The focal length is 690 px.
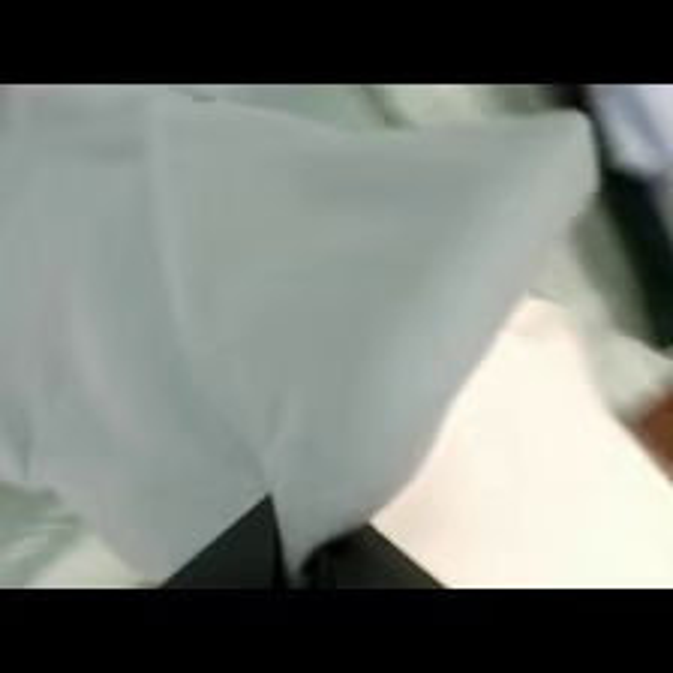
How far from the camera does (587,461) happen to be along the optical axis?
0.402m

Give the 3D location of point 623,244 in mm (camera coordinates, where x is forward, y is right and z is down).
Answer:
(367, 176, -69)

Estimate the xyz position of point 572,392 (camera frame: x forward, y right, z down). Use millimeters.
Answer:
(388, 158, 10)

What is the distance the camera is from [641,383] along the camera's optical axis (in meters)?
0.393

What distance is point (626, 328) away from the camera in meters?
0.382

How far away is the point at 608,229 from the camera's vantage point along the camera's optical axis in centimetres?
36.5

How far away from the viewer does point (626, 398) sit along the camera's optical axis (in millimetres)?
395

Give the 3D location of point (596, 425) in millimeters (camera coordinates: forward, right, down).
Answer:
(397, 175, 30)

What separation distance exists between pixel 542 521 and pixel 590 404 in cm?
7.4

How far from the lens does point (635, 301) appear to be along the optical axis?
378 millimetres

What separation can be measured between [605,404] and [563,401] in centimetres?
2.7

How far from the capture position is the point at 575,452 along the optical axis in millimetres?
399

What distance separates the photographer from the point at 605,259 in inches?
14.55

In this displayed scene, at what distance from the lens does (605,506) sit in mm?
413
